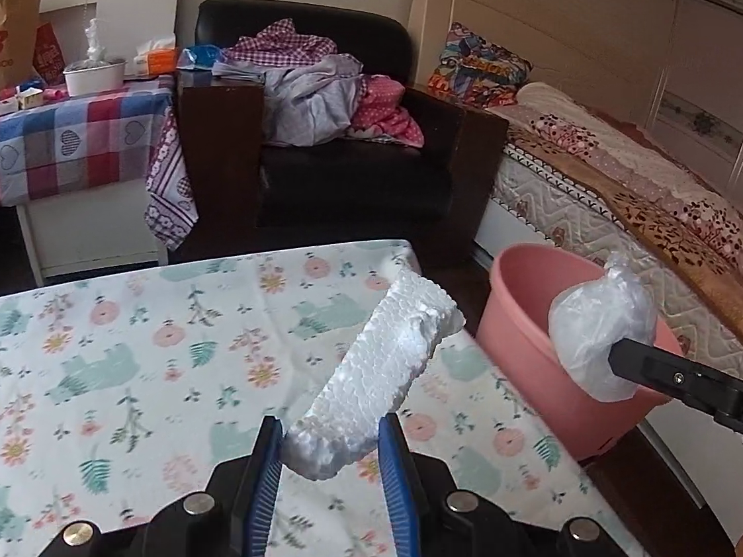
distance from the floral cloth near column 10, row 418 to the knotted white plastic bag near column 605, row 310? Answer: 34.7 cm
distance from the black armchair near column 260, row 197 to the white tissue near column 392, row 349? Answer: 84.0 cm
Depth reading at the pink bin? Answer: 41.2 cm
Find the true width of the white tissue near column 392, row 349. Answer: 2.6 cm
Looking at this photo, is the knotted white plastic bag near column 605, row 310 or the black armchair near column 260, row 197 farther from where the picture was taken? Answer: The black armchair
